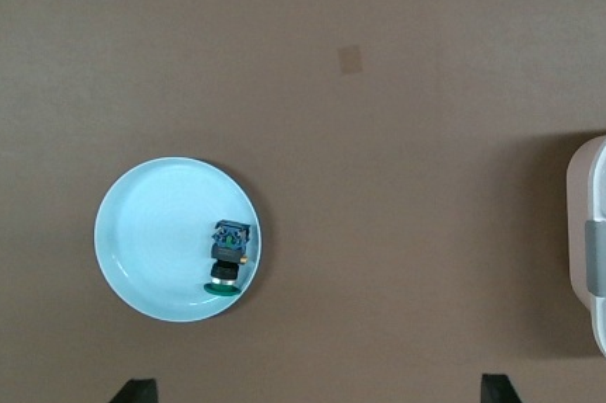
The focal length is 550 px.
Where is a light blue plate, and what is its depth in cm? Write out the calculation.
Pixel: (160, 212)
Edges: (94, 239), (260, 239)
Span in the image = 260 - 94 = 166 px
Real span ~ 18.5 cm
Distance from the camera = focal length * real span / span in the image = 550 * 18.5 / 166 = 61.3 cm
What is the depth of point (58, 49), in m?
0.60
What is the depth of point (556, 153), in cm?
60.0
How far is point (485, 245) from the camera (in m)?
0.61
